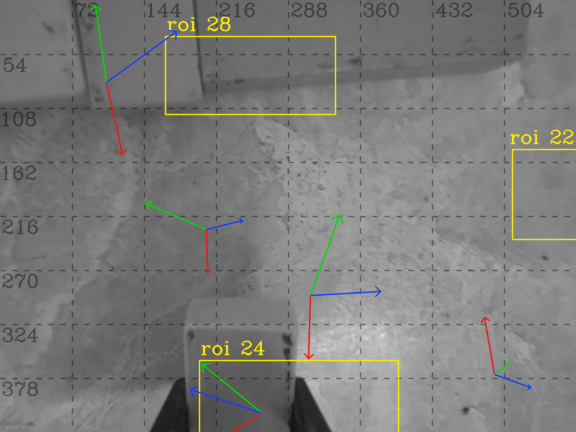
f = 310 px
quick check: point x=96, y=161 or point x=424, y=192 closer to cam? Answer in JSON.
{"answer": "point x=96, y=161"}
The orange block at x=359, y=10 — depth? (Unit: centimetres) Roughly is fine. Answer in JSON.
{"answer_cm": 8}
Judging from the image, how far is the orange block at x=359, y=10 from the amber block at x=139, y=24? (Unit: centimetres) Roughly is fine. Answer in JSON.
{"answer_cm": 5}
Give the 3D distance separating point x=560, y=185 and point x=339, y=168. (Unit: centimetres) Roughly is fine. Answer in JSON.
{"answer_cm": 8}
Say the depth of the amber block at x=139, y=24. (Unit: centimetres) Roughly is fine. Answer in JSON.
{"answer_cm": 7}
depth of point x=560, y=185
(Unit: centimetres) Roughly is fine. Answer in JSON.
{"answer_cm": 12}
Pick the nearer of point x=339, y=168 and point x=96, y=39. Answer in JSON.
{"answer": "point x=96, y=39"}
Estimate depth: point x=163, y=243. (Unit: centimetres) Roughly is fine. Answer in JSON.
{"answer_cm": 9}
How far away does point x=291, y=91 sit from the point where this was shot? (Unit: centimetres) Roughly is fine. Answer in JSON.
{"answer_cm": 9}
